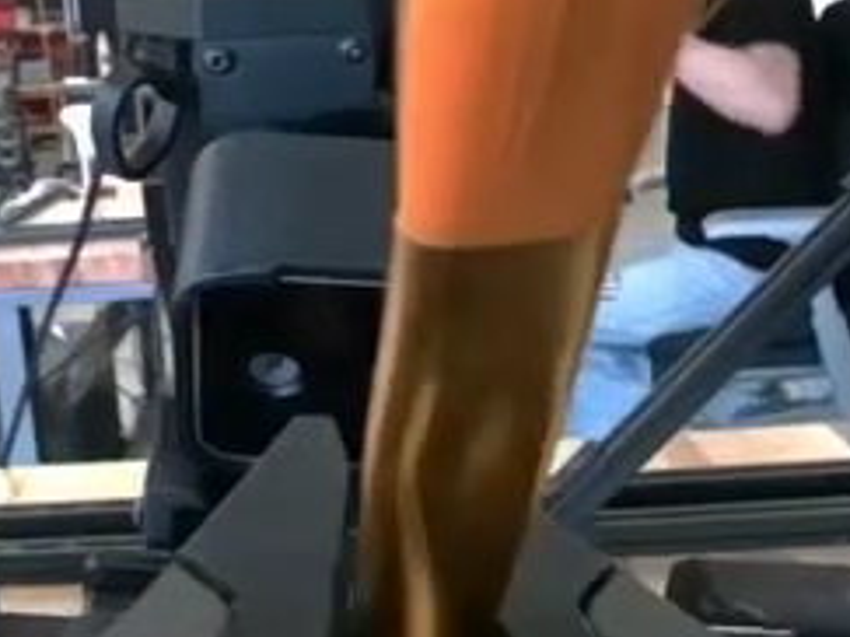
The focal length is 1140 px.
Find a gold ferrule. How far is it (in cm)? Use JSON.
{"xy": [425, 544], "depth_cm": 7.1}
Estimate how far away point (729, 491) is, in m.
0.67
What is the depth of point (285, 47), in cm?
21.2
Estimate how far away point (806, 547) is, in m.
0.63
